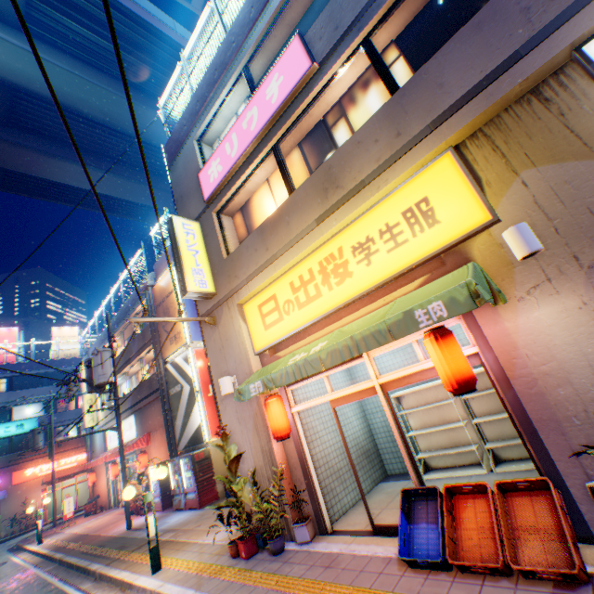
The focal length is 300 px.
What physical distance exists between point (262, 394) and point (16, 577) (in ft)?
46.8

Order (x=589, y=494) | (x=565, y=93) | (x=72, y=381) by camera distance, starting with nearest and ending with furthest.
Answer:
1. (x=589, y=494)
2. (x=565, y=93)
3. (x=72, y=381)

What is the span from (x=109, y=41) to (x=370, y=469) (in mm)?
26448

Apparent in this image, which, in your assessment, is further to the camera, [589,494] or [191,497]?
[191,497]

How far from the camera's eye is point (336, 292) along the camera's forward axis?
5855 millimetres

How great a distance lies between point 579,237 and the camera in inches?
144

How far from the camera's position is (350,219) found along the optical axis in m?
5.73

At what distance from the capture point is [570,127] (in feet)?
12.3

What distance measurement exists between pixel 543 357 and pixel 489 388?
3250 millimetres

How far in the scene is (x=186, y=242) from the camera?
854cm

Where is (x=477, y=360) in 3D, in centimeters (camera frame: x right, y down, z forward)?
(267, 94, 439)

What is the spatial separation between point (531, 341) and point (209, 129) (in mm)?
10210

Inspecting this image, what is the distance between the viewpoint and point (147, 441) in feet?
55.2

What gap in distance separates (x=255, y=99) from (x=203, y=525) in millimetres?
12474

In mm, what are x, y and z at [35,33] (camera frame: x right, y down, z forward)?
(-14831, -14936, 16859)

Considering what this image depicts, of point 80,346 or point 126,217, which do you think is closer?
point 126,217

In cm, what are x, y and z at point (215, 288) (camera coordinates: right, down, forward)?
(-233, -25, 852)

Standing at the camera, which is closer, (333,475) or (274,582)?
(274,582)

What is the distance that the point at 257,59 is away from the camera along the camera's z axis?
8.22 meters

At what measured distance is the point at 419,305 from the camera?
12.9ft

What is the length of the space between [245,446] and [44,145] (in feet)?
87.2

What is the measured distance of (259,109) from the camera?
24.0ft

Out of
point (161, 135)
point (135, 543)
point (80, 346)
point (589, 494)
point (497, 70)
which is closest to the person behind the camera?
point (589, 494)
